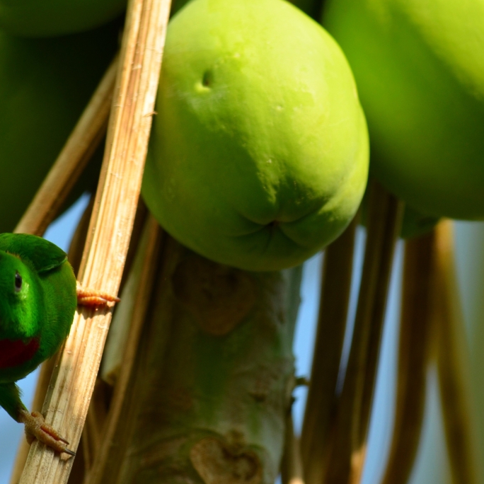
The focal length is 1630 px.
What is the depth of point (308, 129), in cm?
58.7
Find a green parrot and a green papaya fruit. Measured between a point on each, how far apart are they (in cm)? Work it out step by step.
Green parrot: pixel (8, 320), depth ≈ 57.2 cm
Green papaya fruit: pixel (452, 57), depth ≈ 62.1 cm
Difference in the image plane ≈ 19.0 cm
Depth difference = 62.1 - 57.2 = 4.9 cm
Distance = sqrt(difference in the image plane^2 + depth difference^2) = sqrt(19.0^2 + 4.9^2) = 19.6 cm
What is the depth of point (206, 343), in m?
0.65
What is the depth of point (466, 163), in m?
0.62
